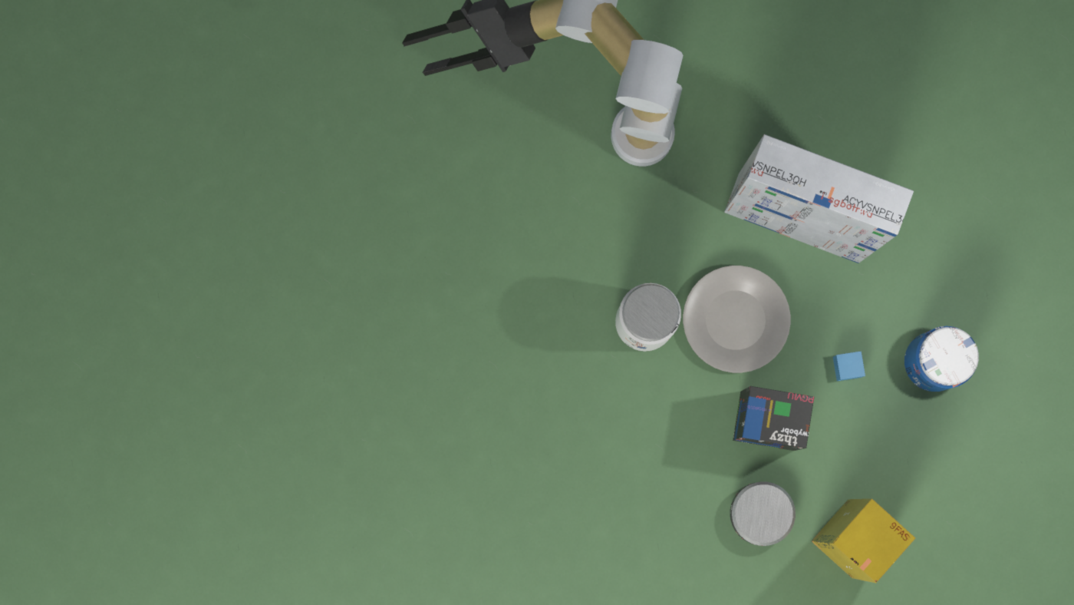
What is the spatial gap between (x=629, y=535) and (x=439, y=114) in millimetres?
629

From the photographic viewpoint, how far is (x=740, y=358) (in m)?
2.762

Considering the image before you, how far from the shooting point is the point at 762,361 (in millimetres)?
2754

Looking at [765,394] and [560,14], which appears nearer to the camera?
[560,14]

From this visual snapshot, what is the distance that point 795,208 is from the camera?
2.575 meters

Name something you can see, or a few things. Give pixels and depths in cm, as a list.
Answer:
- jar (941, 358): 266.6 cm

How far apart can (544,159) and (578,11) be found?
37.3 centimetres

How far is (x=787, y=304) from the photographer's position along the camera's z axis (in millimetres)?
2760

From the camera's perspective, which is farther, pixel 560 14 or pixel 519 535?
pixel 519 535

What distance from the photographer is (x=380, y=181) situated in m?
2.793

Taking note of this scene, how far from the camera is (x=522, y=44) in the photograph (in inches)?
100.15

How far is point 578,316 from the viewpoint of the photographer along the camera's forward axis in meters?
2.777

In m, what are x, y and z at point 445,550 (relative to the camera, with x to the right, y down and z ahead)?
(-0.123, 0.333, 2.743)

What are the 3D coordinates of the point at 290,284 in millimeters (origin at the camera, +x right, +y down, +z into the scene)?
(-336, -25, 2778)

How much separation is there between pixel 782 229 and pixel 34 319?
102.0cm

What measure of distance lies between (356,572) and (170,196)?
57.0cm

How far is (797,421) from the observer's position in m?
2.642

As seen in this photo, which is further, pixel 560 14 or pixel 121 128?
pixel 121 128
